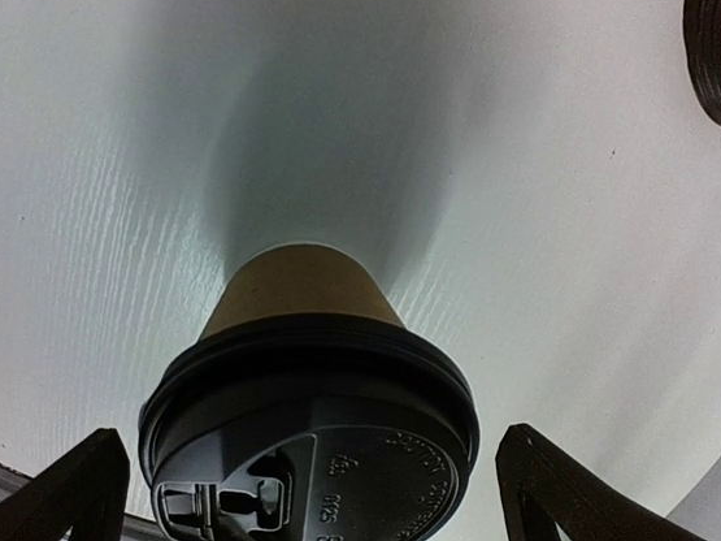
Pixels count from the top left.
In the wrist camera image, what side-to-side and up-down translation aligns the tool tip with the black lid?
right by 2mm, then up by 18mm
